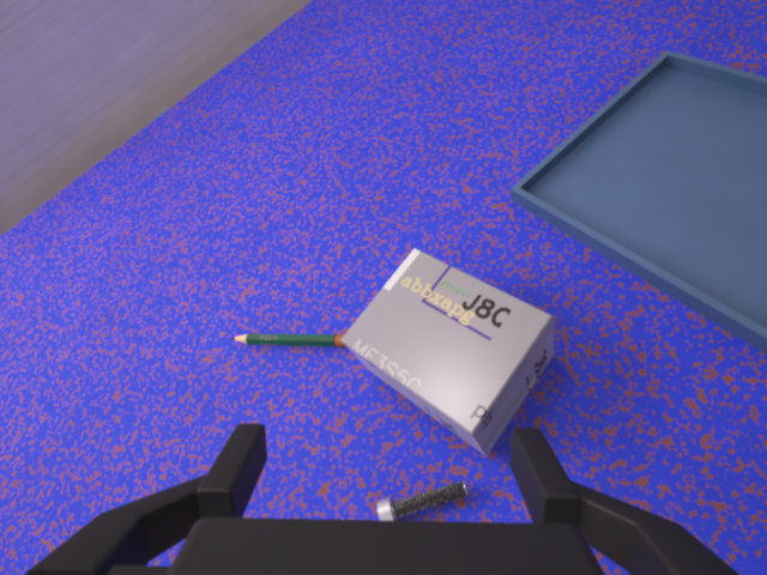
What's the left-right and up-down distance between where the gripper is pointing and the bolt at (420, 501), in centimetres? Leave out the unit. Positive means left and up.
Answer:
-1.5, -7.5
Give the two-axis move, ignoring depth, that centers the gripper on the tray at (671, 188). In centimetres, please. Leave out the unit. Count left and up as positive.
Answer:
-16.5, 6.9
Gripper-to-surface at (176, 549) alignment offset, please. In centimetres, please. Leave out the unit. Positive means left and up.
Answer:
11.8, -12.6
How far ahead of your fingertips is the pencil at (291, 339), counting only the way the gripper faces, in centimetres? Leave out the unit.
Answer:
15.4
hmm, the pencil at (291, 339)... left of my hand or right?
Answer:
left
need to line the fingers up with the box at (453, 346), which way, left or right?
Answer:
right
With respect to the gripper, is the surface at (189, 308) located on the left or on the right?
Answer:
left
